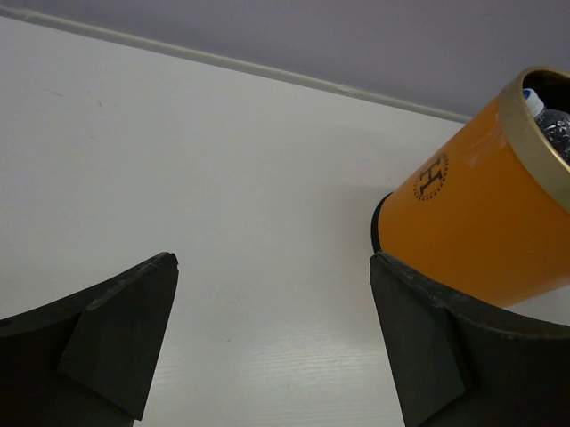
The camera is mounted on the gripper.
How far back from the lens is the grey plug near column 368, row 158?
Not in this picture
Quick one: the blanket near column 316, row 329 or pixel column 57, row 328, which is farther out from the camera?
Blanket not visible
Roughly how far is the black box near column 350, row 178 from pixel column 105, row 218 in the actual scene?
Not in this picture
